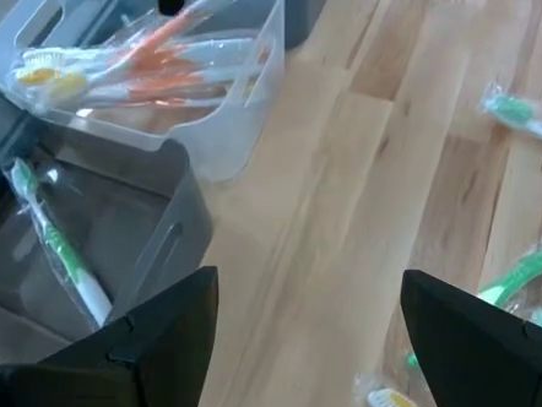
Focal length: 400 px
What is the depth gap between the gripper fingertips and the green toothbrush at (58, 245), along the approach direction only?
163 millimetres
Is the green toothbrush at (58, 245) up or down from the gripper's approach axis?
down
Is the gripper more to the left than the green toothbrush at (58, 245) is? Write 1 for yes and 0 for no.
0
